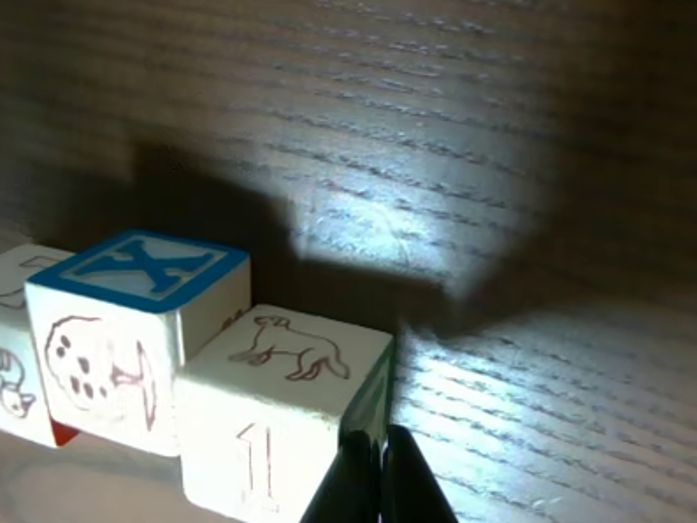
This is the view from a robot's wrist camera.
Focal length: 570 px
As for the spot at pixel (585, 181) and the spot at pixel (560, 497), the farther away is the spot at pixel (560, 497).
